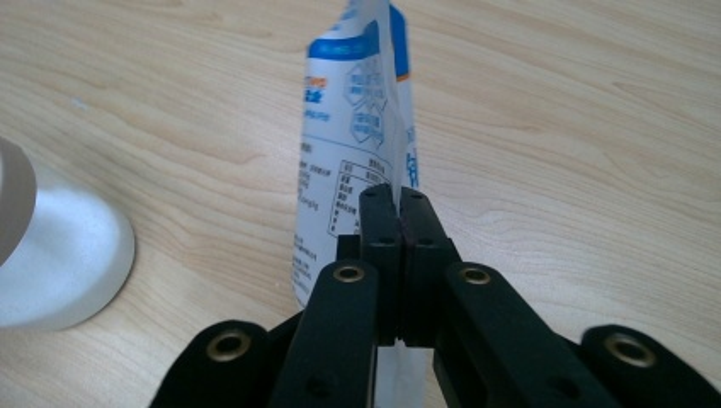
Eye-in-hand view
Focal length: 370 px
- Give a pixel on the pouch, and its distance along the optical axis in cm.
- (x=356, y=143), 13.0 centimetres
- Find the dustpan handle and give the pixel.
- This photo doesn't show any dustpan handle.
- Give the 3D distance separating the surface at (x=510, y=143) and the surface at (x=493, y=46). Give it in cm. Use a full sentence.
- Measured in 3D, the distance from the surface at (x=510, y=143) to the surface at (x=493, y=46) is 8.5 centimetres.
